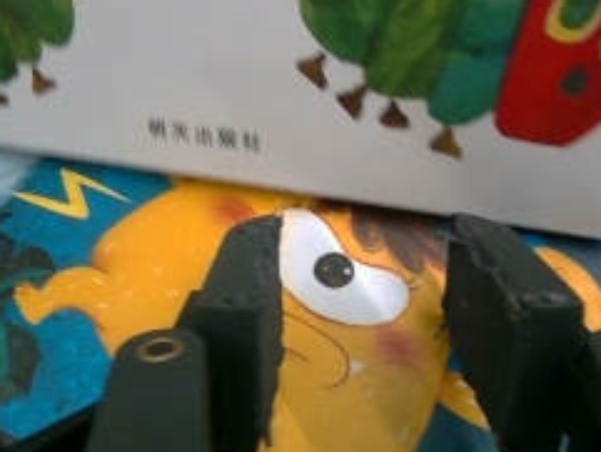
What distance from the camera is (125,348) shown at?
0.07 meters

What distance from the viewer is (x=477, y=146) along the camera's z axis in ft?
0.35

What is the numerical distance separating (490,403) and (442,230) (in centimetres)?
5.1

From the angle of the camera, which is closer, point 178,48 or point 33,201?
point 178,48

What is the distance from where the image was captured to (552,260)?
0.11 m

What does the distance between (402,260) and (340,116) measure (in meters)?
0.03

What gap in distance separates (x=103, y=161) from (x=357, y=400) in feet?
0.26

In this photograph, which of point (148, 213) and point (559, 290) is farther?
point (148, 213)

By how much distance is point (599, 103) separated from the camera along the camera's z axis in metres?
0.10

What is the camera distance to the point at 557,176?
10.7 cm

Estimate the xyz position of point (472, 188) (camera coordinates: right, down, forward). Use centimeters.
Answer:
(3.6, -0.8, 11.2)

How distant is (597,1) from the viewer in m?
0.09

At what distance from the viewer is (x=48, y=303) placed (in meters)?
0.12

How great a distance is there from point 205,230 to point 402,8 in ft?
0.20

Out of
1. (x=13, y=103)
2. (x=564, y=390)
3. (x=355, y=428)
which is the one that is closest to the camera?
(x=564, y=390)

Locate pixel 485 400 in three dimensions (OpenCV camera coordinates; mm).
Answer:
(27, 25, 77)

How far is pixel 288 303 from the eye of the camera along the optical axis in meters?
0.11

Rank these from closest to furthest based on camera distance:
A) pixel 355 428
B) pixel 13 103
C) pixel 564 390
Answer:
pixel 564 390 → pixel 355 428 → pixel 13 103

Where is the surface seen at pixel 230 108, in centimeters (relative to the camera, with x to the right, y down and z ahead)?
(-1.4, -2.4, 11.3)

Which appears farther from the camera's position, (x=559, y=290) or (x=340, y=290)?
(x=340, y=290)

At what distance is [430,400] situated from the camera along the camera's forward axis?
10.1cm

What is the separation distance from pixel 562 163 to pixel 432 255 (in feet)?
0.10
